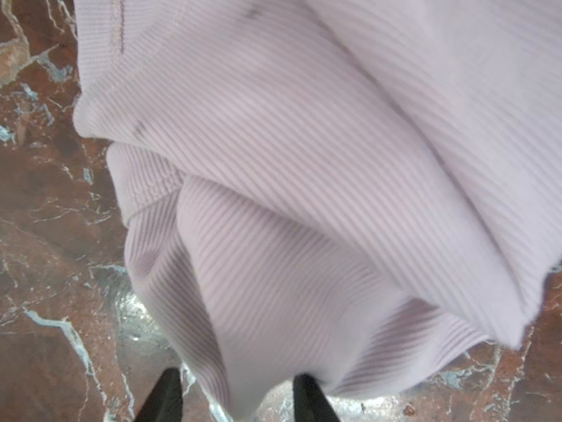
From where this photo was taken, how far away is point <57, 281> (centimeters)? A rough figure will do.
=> 12
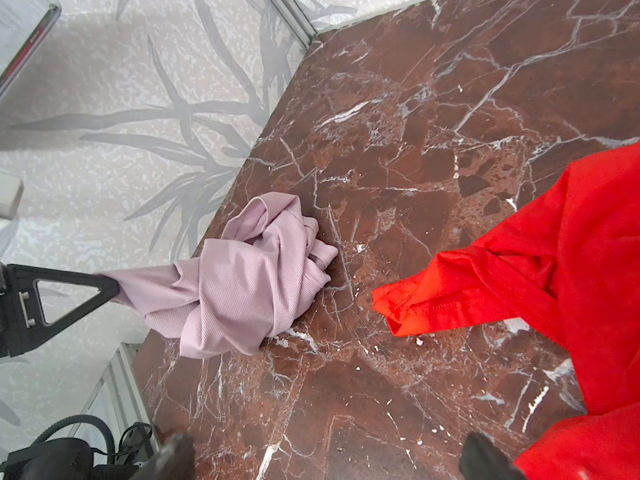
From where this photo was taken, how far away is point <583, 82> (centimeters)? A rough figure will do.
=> 29
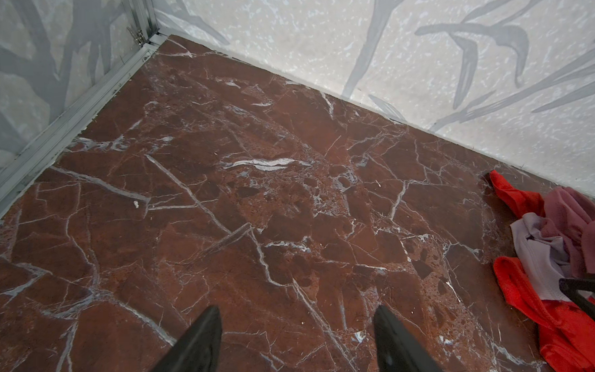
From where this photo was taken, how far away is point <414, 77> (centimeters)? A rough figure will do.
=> 42
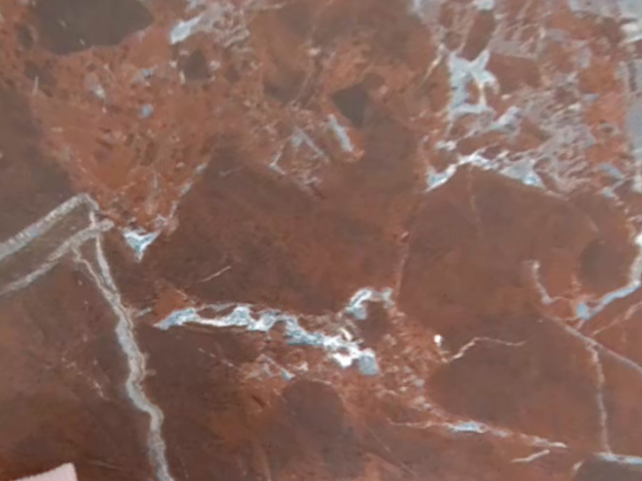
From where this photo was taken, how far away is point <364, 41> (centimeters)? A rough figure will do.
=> 16
